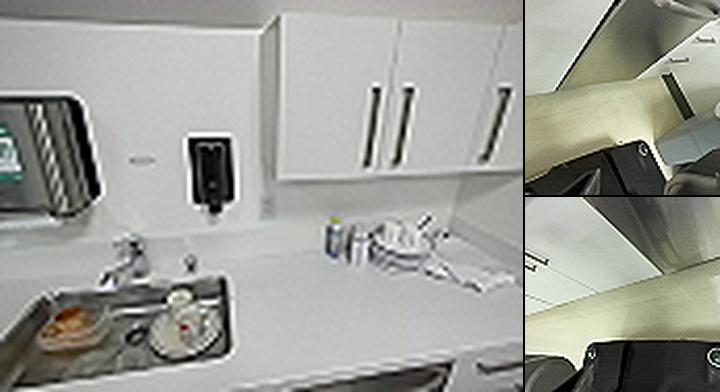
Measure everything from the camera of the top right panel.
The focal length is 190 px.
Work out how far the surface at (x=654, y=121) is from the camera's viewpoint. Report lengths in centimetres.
About 148.4 cm.

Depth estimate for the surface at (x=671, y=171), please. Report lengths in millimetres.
About 1340 mm.

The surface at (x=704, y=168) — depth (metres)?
About 0.356 m.

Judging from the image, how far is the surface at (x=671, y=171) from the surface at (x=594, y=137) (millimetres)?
About 631 mm.

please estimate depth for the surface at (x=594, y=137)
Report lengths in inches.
About 44.0 in.

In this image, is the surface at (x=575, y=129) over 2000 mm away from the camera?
No.

